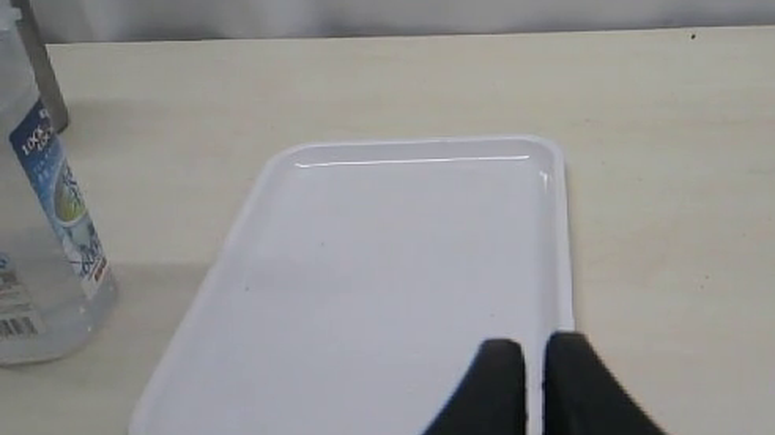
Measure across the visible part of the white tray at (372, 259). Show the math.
Real size ≈ 19.4 cm
Edge pixels: (188, 312), (570, 298)
Size in the image = √((570 - 188)² + (312 - 298)²) = 382 px
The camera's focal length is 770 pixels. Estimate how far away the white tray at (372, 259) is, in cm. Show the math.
Distance = focal length · real size / size in the image = 770 · 19.4 / 382 = 39.1 cm
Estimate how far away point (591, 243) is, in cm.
44.0
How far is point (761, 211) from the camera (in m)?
0.458
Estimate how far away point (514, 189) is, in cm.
48.5
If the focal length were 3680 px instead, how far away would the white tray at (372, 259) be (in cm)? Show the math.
Distance = focal length · real size / size in the image = 3680 · 19.4 / 382 = 186.9 cm
